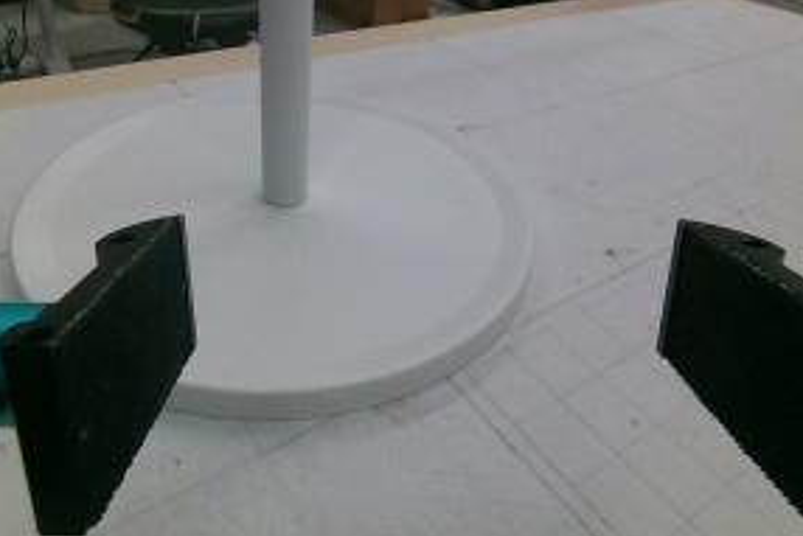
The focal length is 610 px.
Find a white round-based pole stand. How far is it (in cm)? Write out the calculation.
Location: (360, 284)
Endpoints: (15, 258), (529, 258)
Span in the image = 529 - 15 = 514 px
Actual span: about 19.1 cm
Depth = focal length * actual span / span in the image = 610 * 19.1 / 514 = 22.7 cm
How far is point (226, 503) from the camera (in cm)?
16.2
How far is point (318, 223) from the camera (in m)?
0.249
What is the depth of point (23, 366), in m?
0.064
